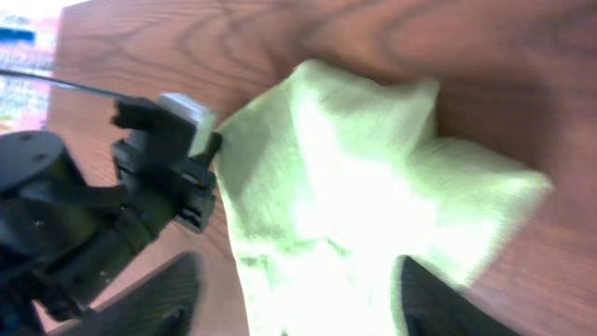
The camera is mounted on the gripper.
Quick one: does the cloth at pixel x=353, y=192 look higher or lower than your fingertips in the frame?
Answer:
higher
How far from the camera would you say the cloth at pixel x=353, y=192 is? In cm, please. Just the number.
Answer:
24.5
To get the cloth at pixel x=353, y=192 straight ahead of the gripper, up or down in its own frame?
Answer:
down
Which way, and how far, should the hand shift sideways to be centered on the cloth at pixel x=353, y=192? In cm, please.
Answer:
4.5 right
